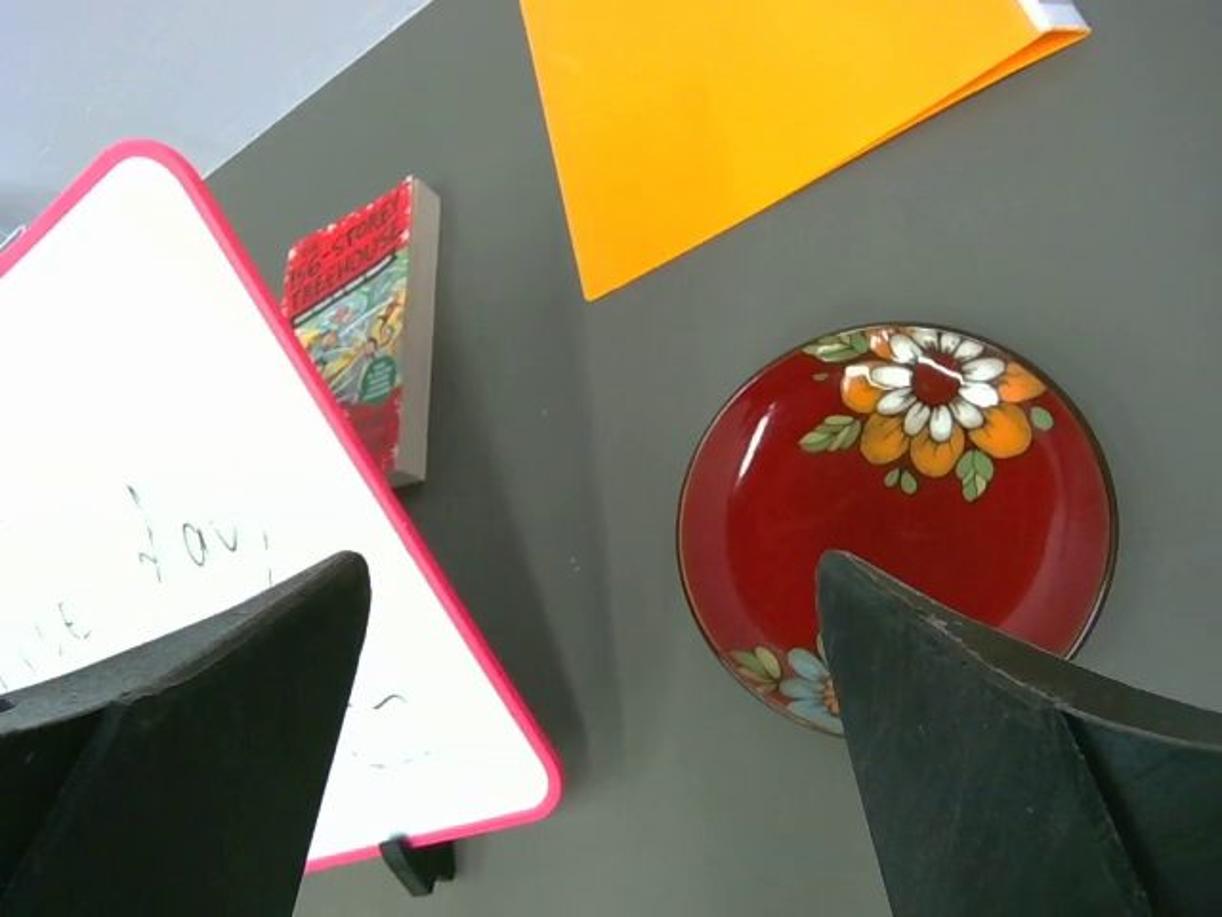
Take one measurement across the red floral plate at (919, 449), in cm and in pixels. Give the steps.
True size ~ 15.6 cm
Edges: (684, 584), (1097, 445)
Apparent size = sqrt((1097 - 684)**2 + (584 - 445)**2) = 436 px
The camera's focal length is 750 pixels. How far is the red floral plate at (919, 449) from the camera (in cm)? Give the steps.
Depth = focal length * true size / apparent size = 750 * 15.6 / 436 = 26.8 cm
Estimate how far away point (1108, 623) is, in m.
0.248
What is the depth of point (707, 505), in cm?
31.7
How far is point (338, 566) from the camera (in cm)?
13.2
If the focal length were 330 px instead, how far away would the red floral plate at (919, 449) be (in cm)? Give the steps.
Depth = focal length * true size / apparent size = 330 * 15.6 / 436 = 11.8 cm
